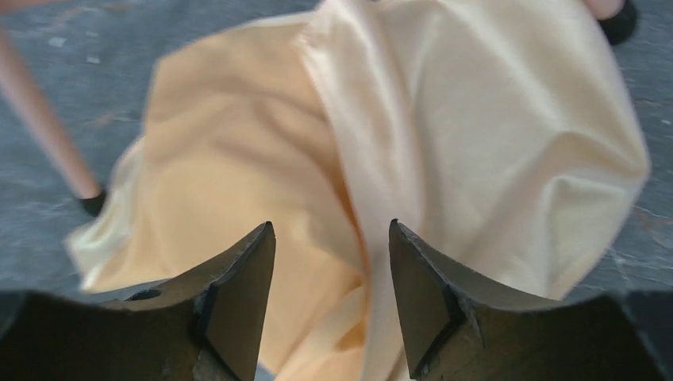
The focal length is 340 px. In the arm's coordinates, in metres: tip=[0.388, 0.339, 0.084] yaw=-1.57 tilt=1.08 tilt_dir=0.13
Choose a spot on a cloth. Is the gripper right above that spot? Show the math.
Cloth: pixel (431, 113)
Going straight down, the gripper lands at: (358, 237)
Error right in the image ≈ 0.049 m
Error up in the image ≈ 0.077 m
Image right, in the arm's axes = (cos(yaw), sin(yaw)) = (cos(-1.57), sin(-1.57)) = (0.001, -1.000)
Image up, in the arm's axes = (-sin(yaw), cos(yaw)) = (1.000, 0.001)
Move = error right · image right + error up · image up = 0.049 · (0.001, -1.000) + 0.077 · (1.000, 0.001) = (0.077, -0.049) m
Target = tip + move = (0.388, 0.339) + (0.077, -0.049) = (0.465, 0.290) m
Distance to move = √(0.077² + (-0.049)²) = 0.091 m
Lined up (within 0.02 m)? 0.091 ≥ 0.02, so no
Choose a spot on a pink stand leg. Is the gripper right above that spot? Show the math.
Pink stand leg: pixel (21, 91)
Going straight down, the gripper lands at: (358, 237)
Error right in the image ≈ -0.148 m
Error up in the image ≈ 0.069 m
Image right, in the arm's axes = (cos(yaw), sin(yaw)) = (cos(-1.57), sin(-1.57)) = (0.001, -1.000)
Image up, in the arm's axes = (-sin(yaw), cos(yaw)) = (1.000, 0.001)
Move = error right · image right + error up · image up = -0.148 · (0.001, -1.000) + 0.069 · (1.000, 0.001) = (0.069, 0.148) m
Target = tip + move = (0.388, 0.339) + (0.069, 0.148) = (0.457, 0.487) m
Distance to move = √(0.069² + 0.148²) = 0.163 m
Lined up (within 0.02 m)? 0.163 ≥ 0.02, so no
